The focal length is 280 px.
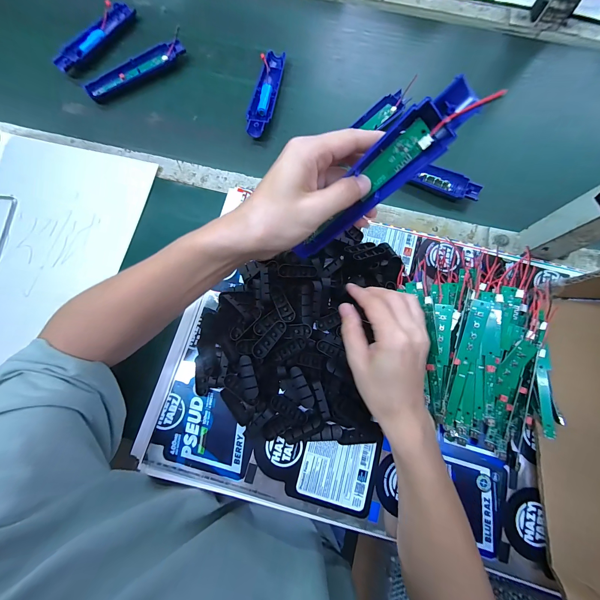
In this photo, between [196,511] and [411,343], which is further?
[196,511]

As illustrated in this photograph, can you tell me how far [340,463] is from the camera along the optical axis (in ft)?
1.062

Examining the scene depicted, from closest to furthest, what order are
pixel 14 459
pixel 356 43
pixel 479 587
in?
1. pixel 14 459
2. pixel 479 587
3. pixel 356 43

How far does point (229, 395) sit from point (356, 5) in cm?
71.6

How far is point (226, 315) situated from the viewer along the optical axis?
33.7 centimetres

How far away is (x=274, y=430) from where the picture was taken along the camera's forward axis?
0.329 metres

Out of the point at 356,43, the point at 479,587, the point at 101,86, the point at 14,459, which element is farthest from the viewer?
the point at 356,43

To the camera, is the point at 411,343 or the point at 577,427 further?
the point at 577,427

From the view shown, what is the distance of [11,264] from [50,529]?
14.31 inches

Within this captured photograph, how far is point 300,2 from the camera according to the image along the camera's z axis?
53.0cm

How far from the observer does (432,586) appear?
0.258 m

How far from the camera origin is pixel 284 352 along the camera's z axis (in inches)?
12.46

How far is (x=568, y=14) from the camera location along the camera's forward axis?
19.20 inches

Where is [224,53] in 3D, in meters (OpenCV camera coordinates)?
(-0.130, -0.426, 0.481)

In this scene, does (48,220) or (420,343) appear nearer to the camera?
(420,343)

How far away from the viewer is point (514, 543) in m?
0.305

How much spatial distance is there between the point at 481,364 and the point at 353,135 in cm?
27.1

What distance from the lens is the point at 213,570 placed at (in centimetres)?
26.6

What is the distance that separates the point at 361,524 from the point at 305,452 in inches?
3.79

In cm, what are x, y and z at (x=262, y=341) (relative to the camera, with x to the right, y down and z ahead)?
(-4.2, 4.7, 31.1)

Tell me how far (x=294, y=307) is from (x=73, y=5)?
72.0cm

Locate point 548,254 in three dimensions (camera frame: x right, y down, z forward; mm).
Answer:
(332, -60, 371)

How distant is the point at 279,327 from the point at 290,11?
2.015 ft
